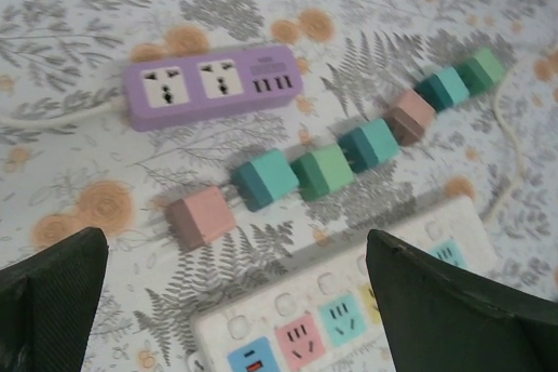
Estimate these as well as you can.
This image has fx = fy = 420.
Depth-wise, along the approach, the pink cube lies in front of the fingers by 11 cm.
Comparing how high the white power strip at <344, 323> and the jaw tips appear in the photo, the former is lower.
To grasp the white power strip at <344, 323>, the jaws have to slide right.
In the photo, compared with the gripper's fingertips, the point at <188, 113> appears higher.
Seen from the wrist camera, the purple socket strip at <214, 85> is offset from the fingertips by 2 cm to the left.
